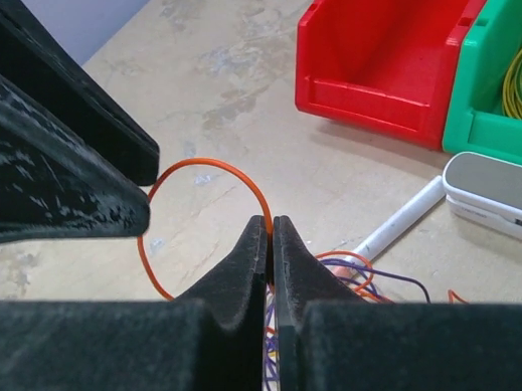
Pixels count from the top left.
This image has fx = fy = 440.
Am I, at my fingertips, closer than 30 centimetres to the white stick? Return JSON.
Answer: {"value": true}
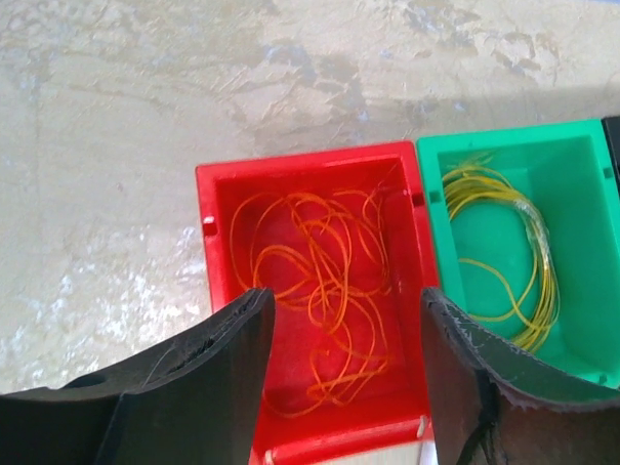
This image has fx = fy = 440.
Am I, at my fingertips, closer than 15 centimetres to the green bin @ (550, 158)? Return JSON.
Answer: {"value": false}
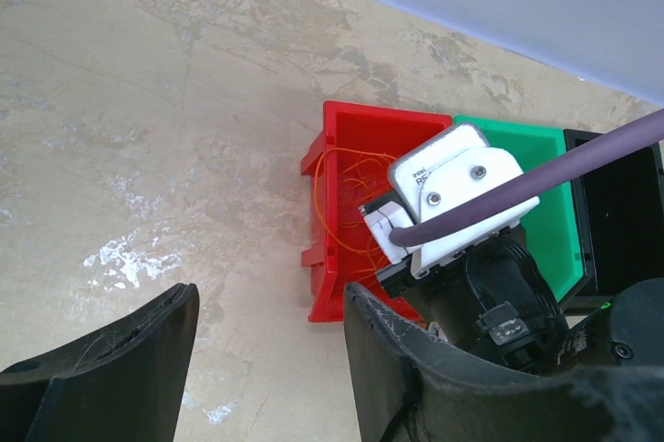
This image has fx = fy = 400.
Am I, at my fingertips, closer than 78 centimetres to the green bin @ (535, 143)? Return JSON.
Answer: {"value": true}
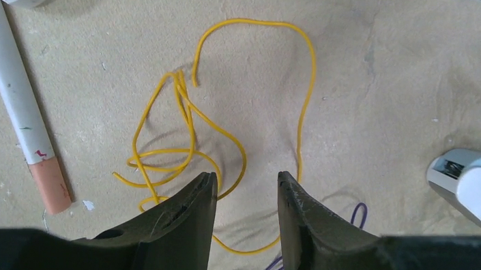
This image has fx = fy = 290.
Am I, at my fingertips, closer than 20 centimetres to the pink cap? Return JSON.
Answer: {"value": true}
